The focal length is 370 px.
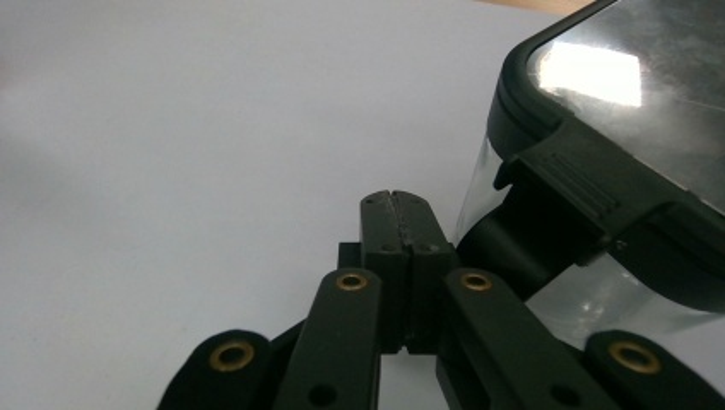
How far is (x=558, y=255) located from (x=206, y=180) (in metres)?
0.163

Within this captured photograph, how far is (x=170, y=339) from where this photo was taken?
0.477 ft

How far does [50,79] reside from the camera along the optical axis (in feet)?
0.783

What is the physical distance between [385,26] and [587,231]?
205 mm

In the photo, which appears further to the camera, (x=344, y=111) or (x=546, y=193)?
(x=344, y=111)

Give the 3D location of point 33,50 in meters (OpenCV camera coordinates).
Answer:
(-0.228, -0.107, 0.256)

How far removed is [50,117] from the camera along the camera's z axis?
219mm

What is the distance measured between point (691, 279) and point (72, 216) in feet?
0.768

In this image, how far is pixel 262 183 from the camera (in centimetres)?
18.2

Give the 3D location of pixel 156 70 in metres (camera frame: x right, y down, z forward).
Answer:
(-0.131, -0.085, 0.235)

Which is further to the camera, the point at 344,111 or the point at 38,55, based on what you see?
the point at 38,55

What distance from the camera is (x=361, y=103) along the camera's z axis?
205 millimetres

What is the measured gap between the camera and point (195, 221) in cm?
17.3

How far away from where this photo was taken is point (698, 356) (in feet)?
0.416

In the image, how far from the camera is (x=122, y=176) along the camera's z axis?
0.191 m

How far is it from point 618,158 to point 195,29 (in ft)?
0.879

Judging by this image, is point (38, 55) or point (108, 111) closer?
point (108, 111)

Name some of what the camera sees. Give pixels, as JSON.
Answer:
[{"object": "black lid", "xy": [616, 128]}]
